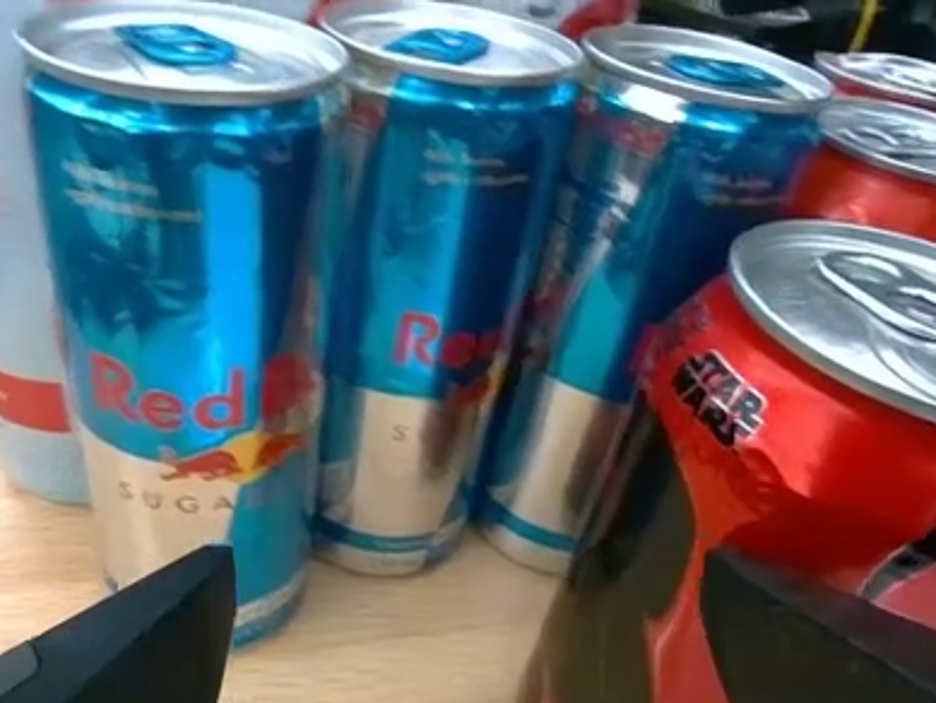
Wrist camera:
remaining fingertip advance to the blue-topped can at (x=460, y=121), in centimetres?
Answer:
5.4 centimetres or so.
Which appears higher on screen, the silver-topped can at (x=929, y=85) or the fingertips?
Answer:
The silver-topped can at (x=929, y=85) is higher in the image.
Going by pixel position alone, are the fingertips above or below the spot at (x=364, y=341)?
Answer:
The fingertips appear below the spot at (x=364, y=341) in the camera image.
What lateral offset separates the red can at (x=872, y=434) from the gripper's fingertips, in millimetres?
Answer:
I'd say 49 millimetres to the right.
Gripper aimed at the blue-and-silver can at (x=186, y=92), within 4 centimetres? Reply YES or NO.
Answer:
NO
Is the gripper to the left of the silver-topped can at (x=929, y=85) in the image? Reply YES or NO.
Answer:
YES
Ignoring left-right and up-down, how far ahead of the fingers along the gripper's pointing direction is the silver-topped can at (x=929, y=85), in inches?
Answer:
6.3 inches more.
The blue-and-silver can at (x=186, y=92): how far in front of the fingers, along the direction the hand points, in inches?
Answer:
About 0.9 inches along the axis.
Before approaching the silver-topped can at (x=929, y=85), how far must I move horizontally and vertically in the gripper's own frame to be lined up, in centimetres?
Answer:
Go 15.1 centimetres to the right and 7.7 centimetres up.
